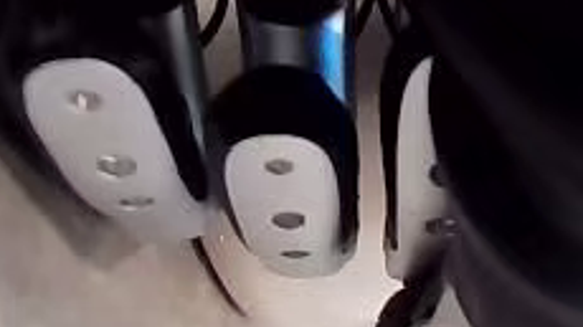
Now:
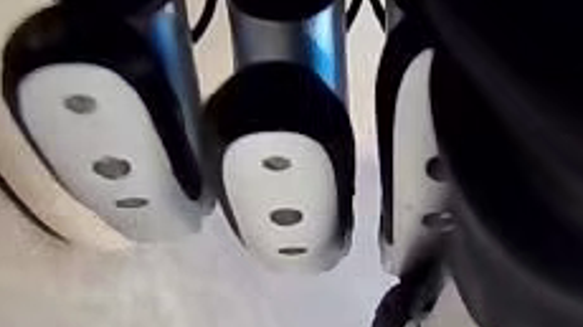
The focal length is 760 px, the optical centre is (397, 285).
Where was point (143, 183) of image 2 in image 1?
on the gripper
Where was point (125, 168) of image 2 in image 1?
on the gripper
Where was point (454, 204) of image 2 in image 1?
on the gripper
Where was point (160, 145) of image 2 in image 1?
on the gripper
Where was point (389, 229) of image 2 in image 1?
on the gripper
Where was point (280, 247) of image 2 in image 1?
on the gripper
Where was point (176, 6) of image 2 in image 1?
on the gripper
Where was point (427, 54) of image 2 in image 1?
on the gripper
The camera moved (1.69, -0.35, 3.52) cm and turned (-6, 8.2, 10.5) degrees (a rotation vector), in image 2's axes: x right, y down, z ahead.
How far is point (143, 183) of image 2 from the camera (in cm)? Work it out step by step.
Match in image 1: it moves with the camera, so can't triangulate
Depth ≈ 10.9 cm
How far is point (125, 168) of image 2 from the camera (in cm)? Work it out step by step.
Match in image 1: it moves with the camera, so can't triangulate
Depth ≈ 10.5 cm
